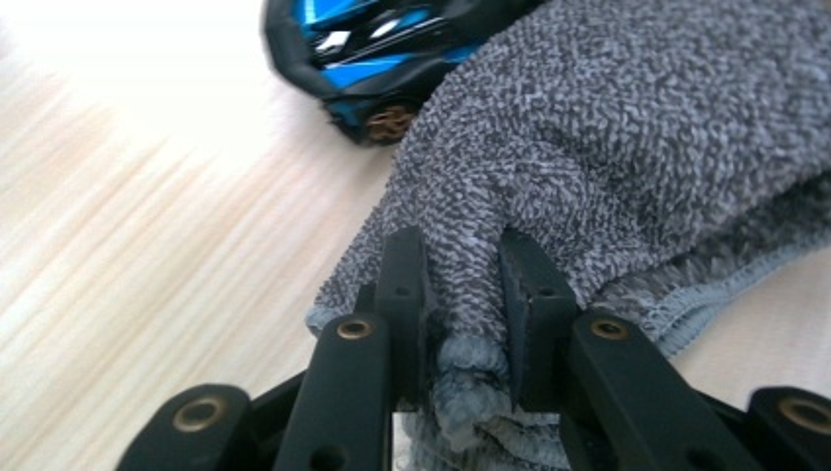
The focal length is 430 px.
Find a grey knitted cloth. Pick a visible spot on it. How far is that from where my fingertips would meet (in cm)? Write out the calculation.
Where the fingertips would meet: pixel (452, 263), depth ≈ 11.4 cm
Grey knitted cloth: pixel (622, 134), depth ≈ 10.1 cm
Ahead = object depth − fingertip depth = 10.1 − 11.4 = -1.3 cm
Right of the fingertips ≈ 3.9 cm
Down from the fingertips ≈ -3.2 cm
Total distance = √(ahead² + right² + down²) = √((-1.3)² + 3.9² + (-3.2)²) = 5.2 cm
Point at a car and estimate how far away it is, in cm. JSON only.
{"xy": [367, 53], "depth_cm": 14.5}
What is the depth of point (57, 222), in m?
0.165
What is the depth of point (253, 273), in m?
0.148
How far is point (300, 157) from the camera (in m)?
0.165
